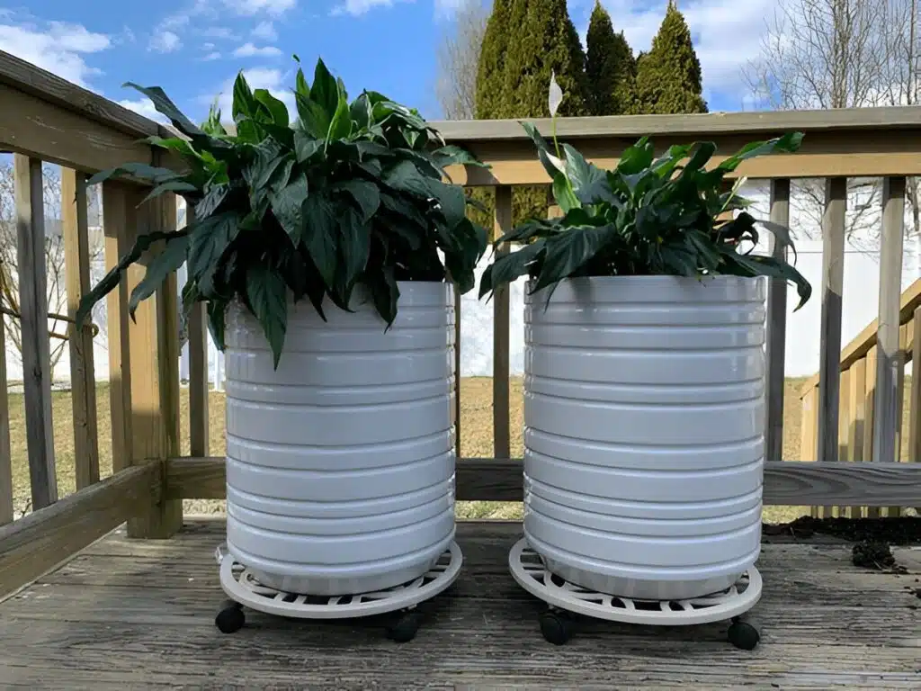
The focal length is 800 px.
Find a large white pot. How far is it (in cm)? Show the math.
Location: (646, 431)
Opposite edges: (643, 597), (648, 276)
Apparent size = √((648 - 643)² + (597 - 276)²) = 321 px
Actual size ≈ 53.4 cm
Distance = focal length × actual size / apparent size = 800 × 53.4 / 321 = 133.1 cm
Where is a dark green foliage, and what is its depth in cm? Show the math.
Location: (304, 207)
Opposite edges: (88, 183), (461, 193)
Apparent size = √((461 - 88)² + (193 - 183)²) = 373 px
Actual size ≈ 59.5 cm
Distance = focal length × actual size / apparent size = 800 × 59.5 / 373 = 127.6 cm
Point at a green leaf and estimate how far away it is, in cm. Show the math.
Location: (120, 269)
Opposite edges: (75, 317), (187, 228)
Apparent size = √((187 - 75)² + (317 - 228)²) = 143 px
Actual size ≈ 23.3 cm
Distance = focal length × actual size / apparent size = 800 × 23.3 / 143 = 130.3 cm
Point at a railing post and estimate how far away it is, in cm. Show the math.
Location: (36, 328)
Opposite edges: (28, 157), (41, 507)
Apparent size = √((41 - 28)² + (507 - 157)²) = 350 px
Actual size ≈ 68.2 cm
Distance = focal length × actual size / apparent size = 800 × 68.2 / 350 = 155.9 cm
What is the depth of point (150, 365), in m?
1.88
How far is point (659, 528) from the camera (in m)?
1.32
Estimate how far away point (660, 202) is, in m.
1.32
